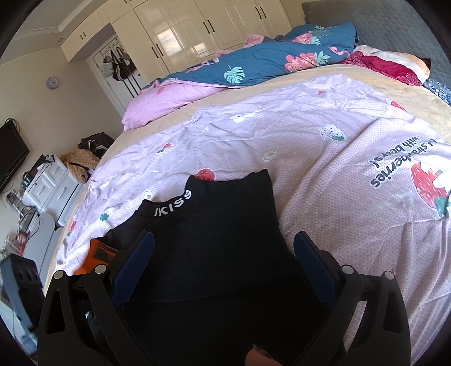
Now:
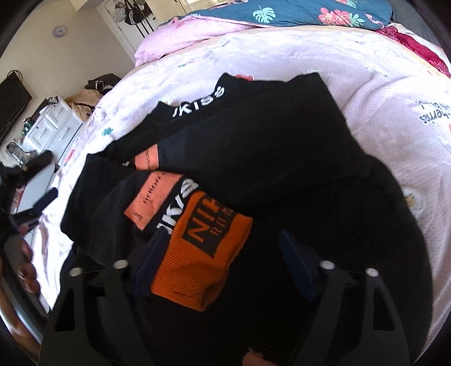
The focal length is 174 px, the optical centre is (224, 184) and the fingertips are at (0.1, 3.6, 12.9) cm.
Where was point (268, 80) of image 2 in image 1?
[226, 180]
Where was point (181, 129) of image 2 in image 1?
[161, 231]
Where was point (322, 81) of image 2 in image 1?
[268, 177]
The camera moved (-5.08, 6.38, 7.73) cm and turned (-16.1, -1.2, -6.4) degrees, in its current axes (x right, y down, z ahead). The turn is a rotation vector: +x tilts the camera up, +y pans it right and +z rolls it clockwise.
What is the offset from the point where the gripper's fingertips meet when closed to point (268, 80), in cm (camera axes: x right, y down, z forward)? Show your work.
Match in image 1: (226, 180)
Lens distortion: too large to triangulate
Depth: about 21.9 cm
Right of the camera: about 6.6 cm
Down from the camera: about -15.5 cm
Offset = (right, down, depth) - fingertips = (6.6, -15.5, 21.9) - (0.1, 3.6, 12.9) = (6.5, -19.1, 9.0) cm
Would the fingertips close on that exact spot? no
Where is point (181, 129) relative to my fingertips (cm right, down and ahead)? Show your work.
Match in image 1: (161, 231)
Lens distortion: too large to triangulate
Depth: about 22.4 cm
Right of the camera: about -5.8 cm
Down from the camera: about -7.6 cm
Offset = (right, down, depth) - fingertips = (-5.8, -7.6, 22.4) - (0.1, 3.6, 12.9) = (-5.9, -11.2, 9.5) cm
Would the fingertips close on that exact spot? no
